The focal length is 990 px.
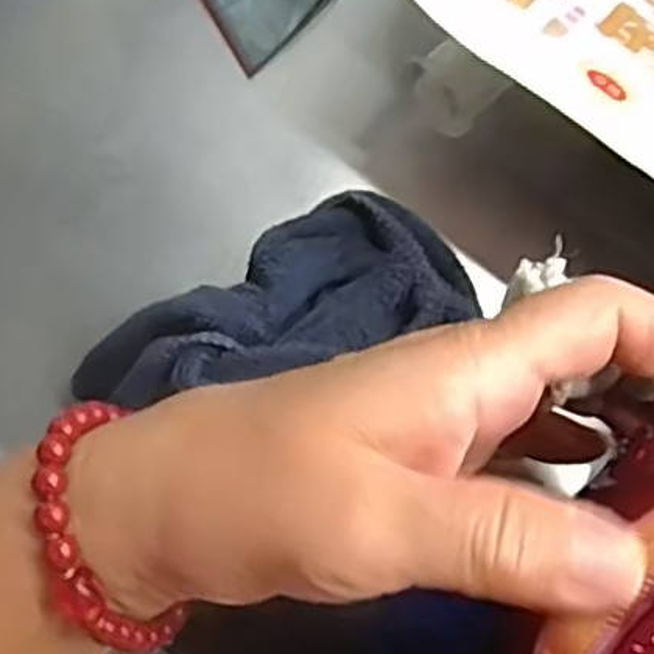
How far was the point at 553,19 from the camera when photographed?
11.54 inches

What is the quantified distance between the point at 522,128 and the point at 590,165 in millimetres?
28

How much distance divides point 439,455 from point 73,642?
0.360 feet

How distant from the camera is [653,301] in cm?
22.5

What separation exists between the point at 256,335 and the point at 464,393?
0.086 m

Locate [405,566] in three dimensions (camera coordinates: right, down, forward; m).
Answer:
(0.015, 0.046, 0.197)

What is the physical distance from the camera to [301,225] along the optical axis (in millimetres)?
322

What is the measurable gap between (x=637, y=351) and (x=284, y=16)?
0.209 meters

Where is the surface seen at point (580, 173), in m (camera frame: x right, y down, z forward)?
(0.093, -0.057, 0.365)

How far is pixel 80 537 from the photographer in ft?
0.731

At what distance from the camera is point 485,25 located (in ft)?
0.933

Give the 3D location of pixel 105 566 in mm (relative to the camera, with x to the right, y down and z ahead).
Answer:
(-50, 53, 224)

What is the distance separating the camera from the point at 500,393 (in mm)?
215

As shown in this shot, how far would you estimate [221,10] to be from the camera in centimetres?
37.3

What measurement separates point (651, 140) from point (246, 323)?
0.126m

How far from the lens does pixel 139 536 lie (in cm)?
21.6

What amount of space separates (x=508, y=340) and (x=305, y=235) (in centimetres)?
11.3

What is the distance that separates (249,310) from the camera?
0.959 feet
